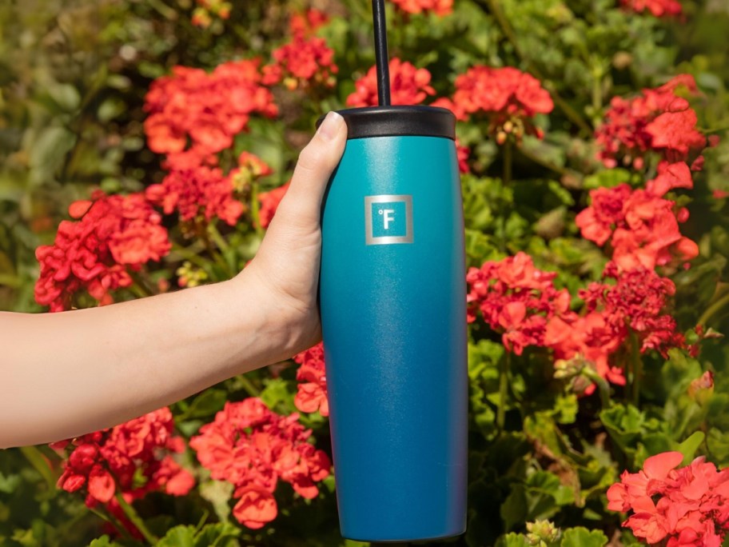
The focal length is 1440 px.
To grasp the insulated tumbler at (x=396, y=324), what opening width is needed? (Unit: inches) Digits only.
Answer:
2.8
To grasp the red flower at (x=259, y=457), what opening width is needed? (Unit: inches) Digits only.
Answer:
3.0
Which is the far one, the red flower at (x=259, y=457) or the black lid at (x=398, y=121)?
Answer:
red flower
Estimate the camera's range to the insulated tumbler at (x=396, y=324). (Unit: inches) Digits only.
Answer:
27.8
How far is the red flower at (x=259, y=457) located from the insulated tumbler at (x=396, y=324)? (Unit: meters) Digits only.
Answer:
0.155
